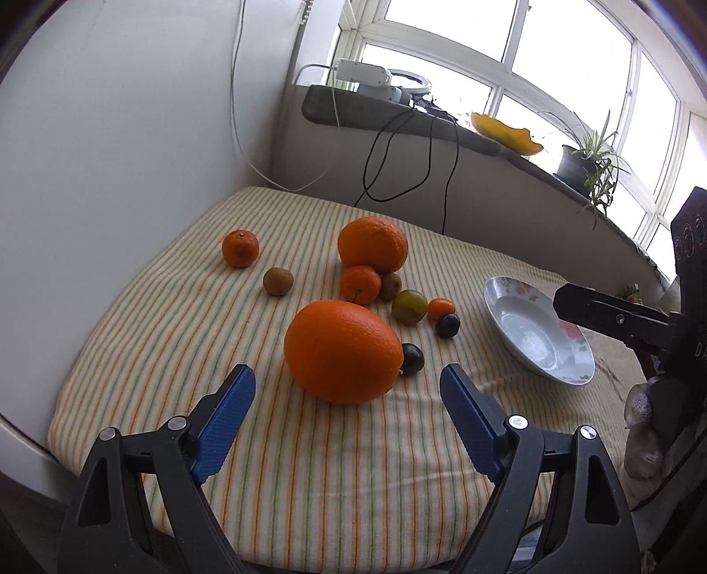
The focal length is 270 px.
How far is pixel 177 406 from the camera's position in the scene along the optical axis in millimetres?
137

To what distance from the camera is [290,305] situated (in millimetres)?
232

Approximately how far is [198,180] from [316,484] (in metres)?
0.338

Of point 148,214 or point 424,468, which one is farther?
point 148,214

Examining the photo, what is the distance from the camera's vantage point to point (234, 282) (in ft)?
0.775

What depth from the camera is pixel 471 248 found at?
1.389ft

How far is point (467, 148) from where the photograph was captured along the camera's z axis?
45.7cm

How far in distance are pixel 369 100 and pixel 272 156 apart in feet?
0.758

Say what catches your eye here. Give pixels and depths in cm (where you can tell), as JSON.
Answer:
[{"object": "big orange", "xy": [343, 352], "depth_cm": 14.3}, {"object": "green plum", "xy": [409, 306], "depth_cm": 23.9}, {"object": "mandarin", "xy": [360, 285], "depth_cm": 24.4}, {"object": "striped cloth", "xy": [309, 476], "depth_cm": 12.8}, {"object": "white wall", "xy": [111, 155]}]

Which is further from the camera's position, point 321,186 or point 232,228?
point 321,186

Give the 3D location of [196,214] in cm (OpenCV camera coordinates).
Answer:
(-19.6, -10.2, 30.3)

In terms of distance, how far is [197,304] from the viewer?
205 millimetres

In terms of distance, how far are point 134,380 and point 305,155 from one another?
50.5 centimetres

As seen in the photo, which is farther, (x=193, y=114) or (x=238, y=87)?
(x=238, y=87)

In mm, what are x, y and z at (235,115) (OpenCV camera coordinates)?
(-160, -253, 302)

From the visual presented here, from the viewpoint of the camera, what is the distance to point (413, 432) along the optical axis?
0.163m

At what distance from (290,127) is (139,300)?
0.450m

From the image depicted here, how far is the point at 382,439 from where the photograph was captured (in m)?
0.154
